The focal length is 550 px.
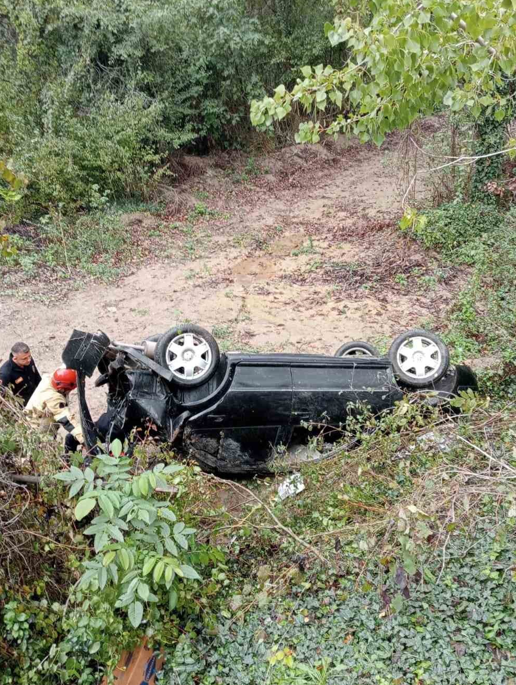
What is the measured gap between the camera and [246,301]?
10.7m

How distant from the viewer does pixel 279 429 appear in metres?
5.22

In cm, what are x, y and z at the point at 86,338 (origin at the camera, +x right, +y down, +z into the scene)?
(-158, -3, 495)

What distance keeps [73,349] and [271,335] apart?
5.02 m

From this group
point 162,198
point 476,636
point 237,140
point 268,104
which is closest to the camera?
point 476,636

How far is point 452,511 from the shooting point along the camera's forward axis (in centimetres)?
339

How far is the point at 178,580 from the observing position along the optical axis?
3331 mm

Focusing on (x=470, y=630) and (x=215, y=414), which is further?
(x=215, y=414)

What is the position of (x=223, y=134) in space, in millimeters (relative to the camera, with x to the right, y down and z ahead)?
(-1102, -6517, 17247)

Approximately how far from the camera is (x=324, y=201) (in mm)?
15703

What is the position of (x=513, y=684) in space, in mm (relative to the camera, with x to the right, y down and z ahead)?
(1232, 1654, 2633)

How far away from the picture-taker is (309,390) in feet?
17.0

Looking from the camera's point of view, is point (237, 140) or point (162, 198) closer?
point (162, 198)

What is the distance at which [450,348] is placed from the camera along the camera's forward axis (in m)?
8.01

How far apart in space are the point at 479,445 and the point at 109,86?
1363 cm

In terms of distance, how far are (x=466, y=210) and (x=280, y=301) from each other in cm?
461

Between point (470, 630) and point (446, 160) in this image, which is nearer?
point (470, 630)

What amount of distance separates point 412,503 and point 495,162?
10220 millimetres

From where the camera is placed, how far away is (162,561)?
2.79m

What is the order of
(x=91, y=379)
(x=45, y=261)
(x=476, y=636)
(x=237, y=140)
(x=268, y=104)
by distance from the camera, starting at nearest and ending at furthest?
(x=476, y=636) → (x=268, y=104) → (x=91, y=379) → (x=45, y=261) → (x=237, y=140)

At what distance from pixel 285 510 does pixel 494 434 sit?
1736 mm

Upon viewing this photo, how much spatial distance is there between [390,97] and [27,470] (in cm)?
391

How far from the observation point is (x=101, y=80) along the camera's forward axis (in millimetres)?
14024
